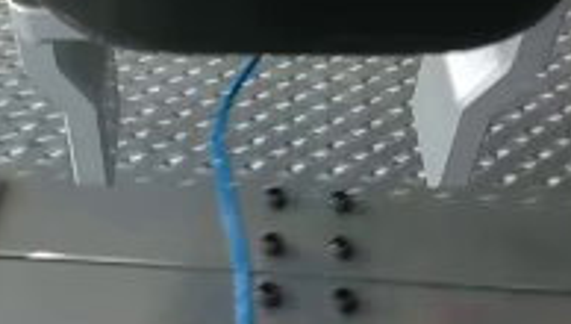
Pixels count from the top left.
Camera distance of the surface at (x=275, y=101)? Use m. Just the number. 0.480
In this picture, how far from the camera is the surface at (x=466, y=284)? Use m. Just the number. 0.382
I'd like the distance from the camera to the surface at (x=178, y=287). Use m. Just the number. 0.372
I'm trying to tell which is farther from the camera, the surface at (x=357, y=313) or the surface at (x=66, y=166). surface at (x=66, y=166)
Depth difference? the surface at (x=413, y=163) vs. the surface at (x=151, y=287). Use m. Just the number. 0.072
